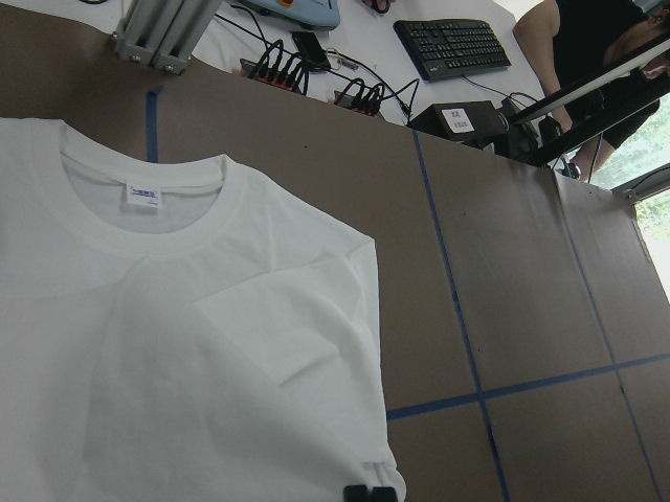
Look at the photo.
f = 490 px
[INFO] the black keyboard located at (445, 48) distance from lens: 111 cm.
